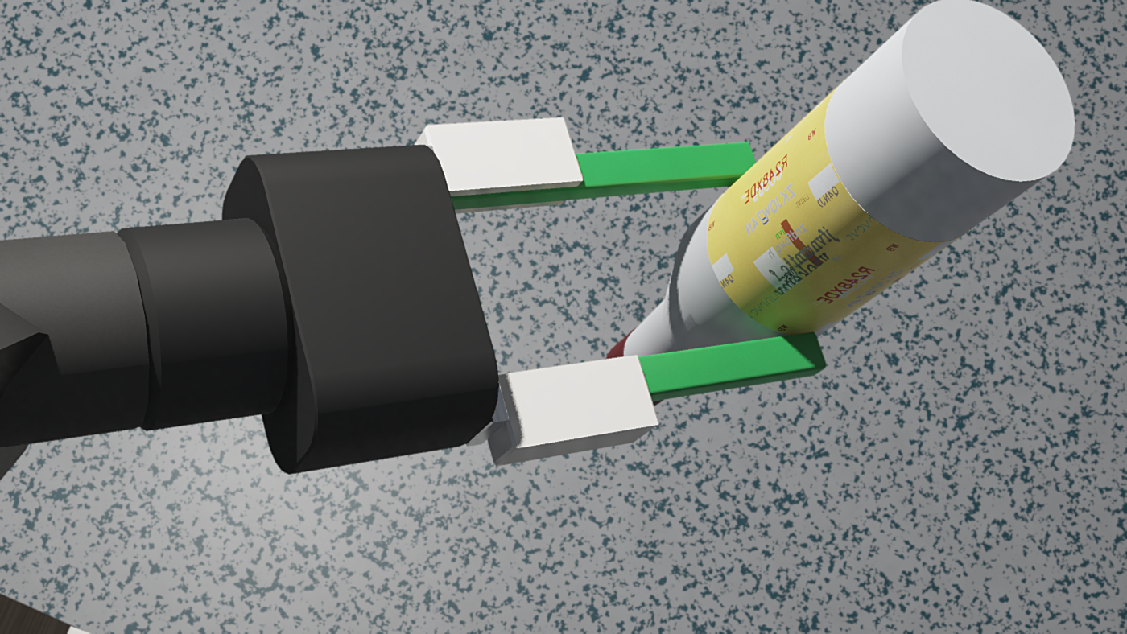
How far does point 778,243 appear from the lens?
491mm

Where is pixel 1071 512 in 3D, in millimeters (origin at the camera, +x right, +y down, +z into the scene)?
(615, 237, 1865)

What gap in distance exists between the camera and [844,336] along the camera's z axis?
1.905 meters

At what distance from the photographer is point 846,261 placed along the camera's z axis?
18.86 inches

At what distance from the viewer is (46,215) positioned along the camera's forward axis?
6.104 feet

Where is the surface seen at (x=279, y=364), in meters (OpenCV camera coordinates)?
(-0.078, 0.013, 0.426)

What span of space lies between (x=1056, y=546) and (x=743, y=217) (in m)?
1.481

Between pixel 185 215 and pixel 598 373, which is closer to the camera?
pixel 598 373

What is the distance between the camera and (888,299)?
1924mm

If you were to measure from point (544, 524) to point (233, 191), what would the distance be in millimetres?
1371

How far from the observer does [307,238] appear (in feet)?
1.431

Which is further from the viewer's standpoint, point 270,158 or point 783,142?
point 783,142

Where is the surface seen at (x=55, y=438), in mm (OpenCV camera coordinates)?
(-137, 33, 416)

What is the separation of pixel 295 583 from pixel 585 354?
1.429 ft

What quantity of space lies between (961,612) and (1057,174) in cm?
58.7

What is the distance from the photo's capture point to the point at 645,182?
0.521 metres

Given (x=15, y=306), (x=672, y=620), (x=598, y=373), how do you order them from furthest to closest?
(x=672, y=620) → (x=598, y=373) → (x=15, y=306)

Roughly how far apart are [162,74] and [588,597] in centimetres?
83.4

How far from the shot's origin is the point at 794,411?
1.872 metres

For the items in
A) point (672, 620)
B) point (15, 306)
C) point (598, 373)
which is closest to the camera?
point (15, 306)

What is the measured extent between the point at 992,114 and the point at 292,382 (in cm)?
21.2

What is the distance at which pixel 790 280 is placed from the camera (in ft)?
1.631
